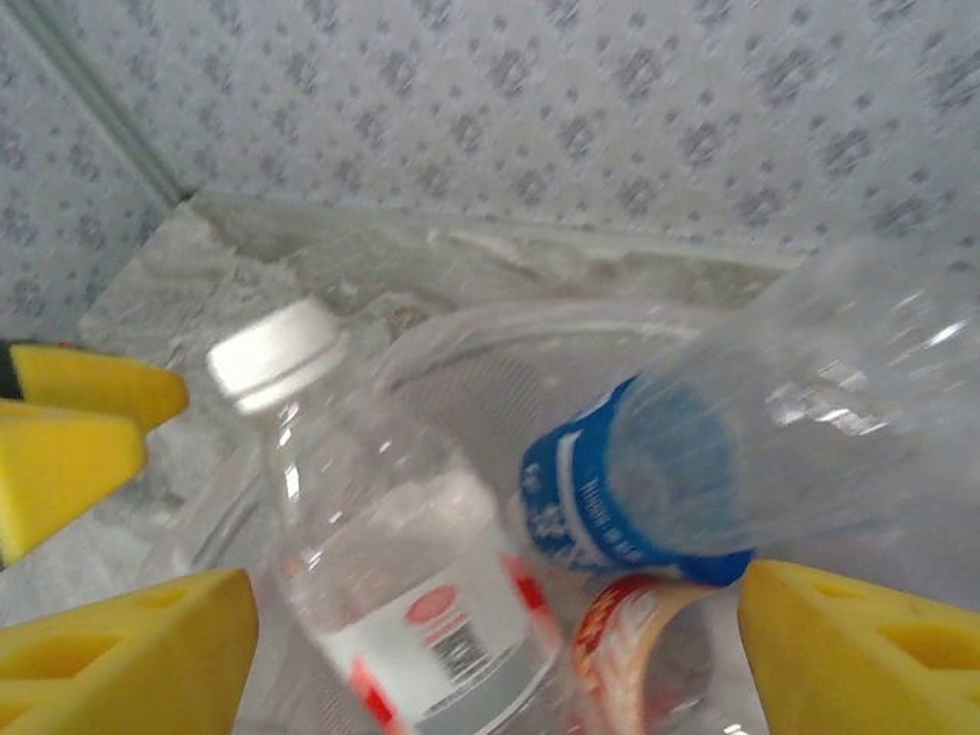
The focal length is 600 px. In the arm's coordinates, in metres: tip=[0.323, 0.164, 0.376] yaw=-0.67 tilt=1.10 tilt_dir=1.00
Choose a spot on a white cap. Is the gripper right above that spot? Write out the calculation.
White cap: pixel (291, 348)
Going straight down, the gripper lands at: (568, 696)
Offset right in the picture ≈ -0.054 m
Offset up in the picture ≈ 0.066 m
Picture right, in the arm's axes = (cos(yaw), sin(yaw)) = (cos(-0.67), sin(-0.67)) = (0.784, -0.621)
Picture up, in the arm's axes = (-sin(yaw), cos(yaw)) = (0.621, 0.784)
Move = offset right × picture right + offset up × picture up = -0.054 × (0.784, -0.621) + 0.066 × (0.621, 0.784) = (-0.001, 0.085) m
Target = tip + move = (0.323, 0.164) + (-0.001, 0.085) = (0.322, 0.249) m
Distance to move = √((-0.001)² + 0.085²) = 0.085 m
Lined up (within 0.02 m)? 0.085 ≥ 0.02, so no
